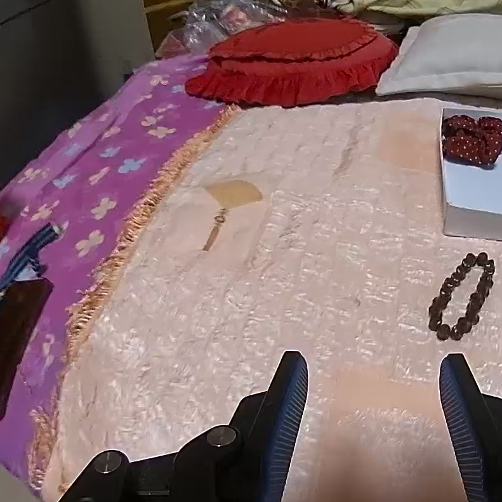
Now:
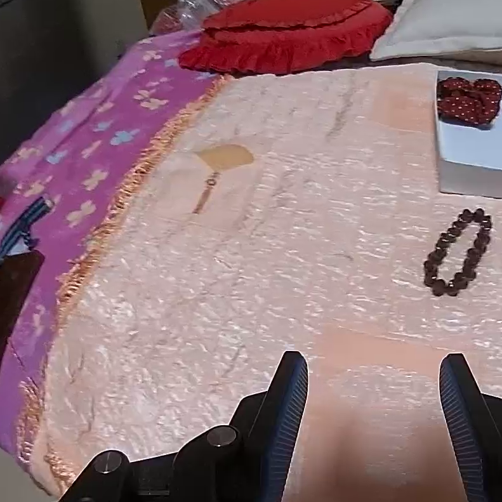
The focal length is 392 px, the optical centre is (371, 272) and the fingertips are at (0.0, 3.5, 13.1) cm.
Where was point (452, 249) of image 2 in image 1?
[456, 293]
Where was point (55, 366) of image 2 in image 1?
[68, 399]
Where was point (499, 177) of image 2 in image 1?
out of view
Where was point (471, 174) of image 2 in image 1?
[475, 218]
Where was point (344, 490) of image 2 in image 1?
out of view
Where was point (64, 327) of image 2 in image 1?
[76, 360]
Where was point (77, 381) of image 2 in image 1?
[90, 414]
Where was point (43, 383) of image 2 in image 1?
[55, 413]
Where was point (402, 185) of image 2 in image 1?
[407, 228]
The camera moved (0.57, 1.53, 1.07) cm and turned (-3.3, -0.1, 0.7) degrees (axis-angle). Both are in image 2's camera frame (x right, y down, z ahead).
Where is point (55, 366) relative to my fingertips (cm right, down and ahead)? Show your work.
Same point in image 1: (68, 399)
Lens distortion: too large to triangulate
Depth by eye ≈ 19.8 cm
Right of the camera ≈ -21.6 cm
Down from the camera ≈ 6.4 cm
Offset = (right, down, depth) - fingertips = (-21.6, 6.4, 19.8) - (0.0, 3.5, 13.1) = (-21.6, 2.9, 6.7) cm
Between the fingers? no
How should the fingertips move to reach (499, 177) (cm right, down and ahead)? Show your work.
Same point in image 1: out of view, so can't triangulate
Depth by eye ≈ 30.1 cm
Right of the camera ≈ 10.5 cm
Down from the camera ≈ -7.8 cm
Offset = (right, down, depth) - fingertips = (10.5, -7.8, 30.1) - (0.0, 3.5, 13.1) = (10.5, -11.3, 17.0) cm
Between the fingers? no
